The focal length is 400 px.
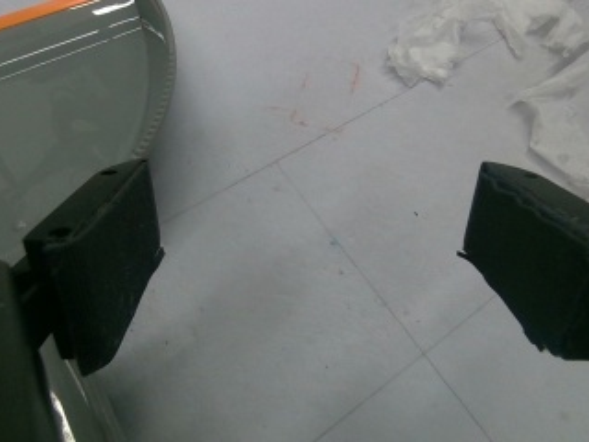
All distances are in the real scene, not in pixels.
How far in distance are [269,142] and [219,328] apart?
79 mm

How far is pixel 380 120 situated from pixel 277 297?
0.091 meters

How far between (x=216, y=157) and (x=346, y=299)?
77 millimetres

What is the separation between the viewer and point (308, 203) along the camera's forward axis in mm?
158

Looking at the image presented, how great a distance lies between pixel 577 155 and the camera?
6.83 inches

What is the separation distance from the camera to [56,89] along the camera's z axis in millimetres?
173

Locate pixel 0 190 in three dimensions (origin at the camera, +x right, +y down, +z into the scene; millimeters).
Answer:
(-114, -12, 151)

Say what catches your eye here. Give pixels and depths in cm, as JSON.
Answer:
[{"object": "grey pan", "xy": [10, 139], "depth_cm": 16.1}]

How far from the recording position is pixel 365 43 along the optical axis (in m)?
0.197

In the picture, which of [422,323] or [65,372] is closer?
[65,372]

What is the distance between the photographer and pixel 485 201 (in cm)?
9.0

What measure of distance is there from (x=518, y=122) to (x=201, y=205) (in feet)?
0.474

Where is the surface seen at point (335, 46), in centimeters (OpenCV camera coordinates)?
(2.0, -8.5, 19.5)

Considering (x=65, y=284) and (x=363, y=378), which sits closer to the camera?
(x=65, y=284)

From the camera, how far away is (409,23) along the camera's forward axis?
0.204 m

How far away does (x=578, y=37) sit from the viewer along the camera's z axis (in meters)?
0.203

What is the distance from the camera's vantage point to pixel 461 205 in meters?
0.161

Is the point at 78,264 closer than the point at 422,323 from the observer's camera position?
Yes
